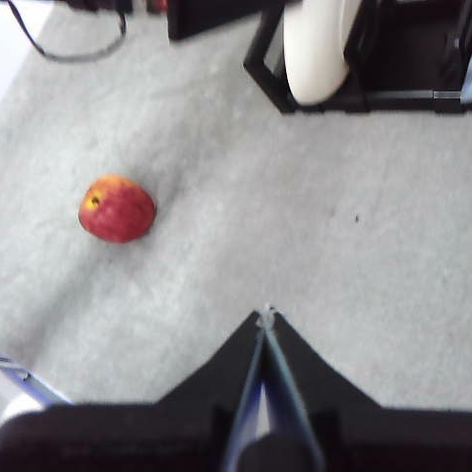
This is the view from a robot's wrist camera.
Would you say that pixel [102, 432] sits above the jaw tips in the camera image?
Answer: No.
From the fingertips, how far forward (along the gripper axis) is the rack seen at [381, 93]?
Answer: Around 30.0 centimetres.
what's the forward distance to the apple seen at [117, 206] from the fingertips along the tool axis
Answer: Around 32.7 centimetres.
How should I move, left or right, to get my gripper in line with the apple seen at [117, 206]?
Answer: Left.
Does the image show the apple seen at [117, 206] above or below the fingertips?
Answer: Above.
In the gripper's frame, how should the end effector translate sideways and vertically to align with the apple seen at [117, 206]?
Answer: 15.8 centimetres left, then 6.8 centimetres down.
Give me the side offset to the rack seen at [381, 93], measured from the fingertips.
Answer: 10.0 centimetres right.
